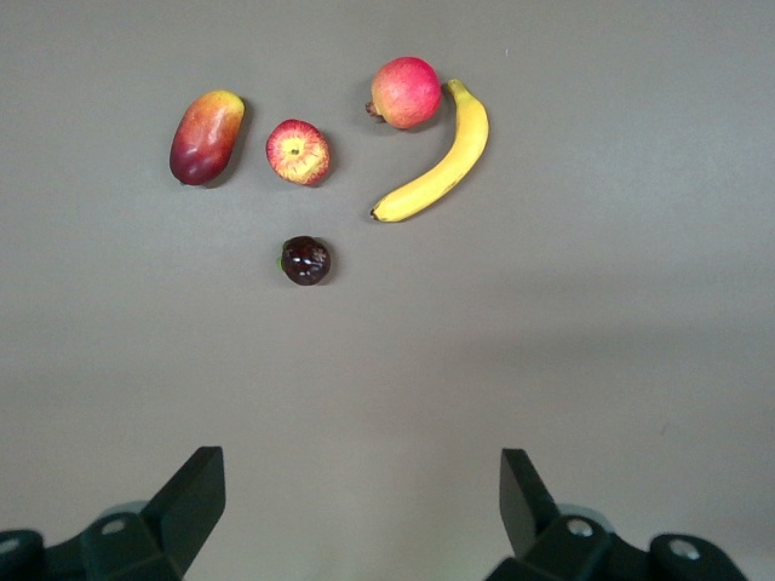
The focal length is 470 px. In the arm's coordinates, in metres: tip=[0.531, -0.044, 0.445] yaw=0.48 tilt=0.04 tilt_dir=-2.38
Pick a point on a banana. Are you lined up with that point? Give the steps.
Banana: pixel (407, 200)
Spot straight below the gripper: (397, 308)
Error right in the image: about 0.015 m
Error up in the image: about 0.135 m
Image right, in the arm's axes = (cos(yaw), sin(yaw)) = (cos(0.48), sin(0.48)) = (0.887, 0.462)
Image up, in the arm's axes = (-sin(yaw), cos(yaw)) = (-0.462, 0.887)
Move = error right * image right + error up * image up = 0.015 * (0.887, 0.462) + 0.135 * (-0.462, 0.887) = (-0.049, 0.127) m
Target = tip + move = (0.531, -0.044) + (-0.049, 0.127) = (0.482, 0.083) m
Length of the move = sqrt((-0.049)^2 + 0.127^2) = 0.136 m
Lined up (within 0.02 m)? 0.136 >= 0.02, so no
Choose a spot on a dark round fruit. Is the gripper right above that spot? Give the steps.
Dark round fruit: pixel (305, 260)
Spot straight below the gripper: (397, 308)
Error right in the image: about -0.107 m
Error up in the image: about 0.066 m
Image right, in the arm's axes = (cos(yaw), sin(yaw)) = (cos(0.48), sin(0.48)) = (0.887, 0.462)
Image up, in the arm's axes = (-sin(yaw), cos(yaw)) = (-0.462, 0.887)
Move = error right * image right + error up * image up = -0.107 * (0.887, 0.462) + 0.066 * (-0.462, 0.887) = (-0.125, 0.009) m
Target = tip + move = (0.531, -0.044) + (-0.125, 0.009) = (0.406, -0.035) m
Length of the move = sqrt((-0.125)^2 + 0.009^2) = 0.125 m
Lined up (within 0.02 m)? 0.125 >= 0.02, so no
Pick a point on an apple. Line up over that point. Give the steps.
Apple: pixel (297, 148)
Spot straight below the gripper: (397, 308)
Error right in the image: about -0.109 m
Error up in the image: about 0.194 m
Image right, in the arm's axes = (cos(yaw), sin(yaw)) = (cos(0.48), sin(0.48)) = (0.887, 0.462)
Image up, in the arm's axes = (-sin(yaw), cos(yaw)) = (-0.462, 0.887)
Move = error right * image right + error up * image up = -0.109 * (0.887, 0.462) + 0.194 * (-0.462, 0.887) = (-0.186, 0.122) m
Target = tip + move = (0.531, -0.044) + (-0.186, 0.122) = (0.345, 0.078) m
Length of the move = sqrt((-0.186)^2 + 0.122^2) = 0.222 m
Already lined up (within 0.02 m)? 0.222 >= 0.02, so no
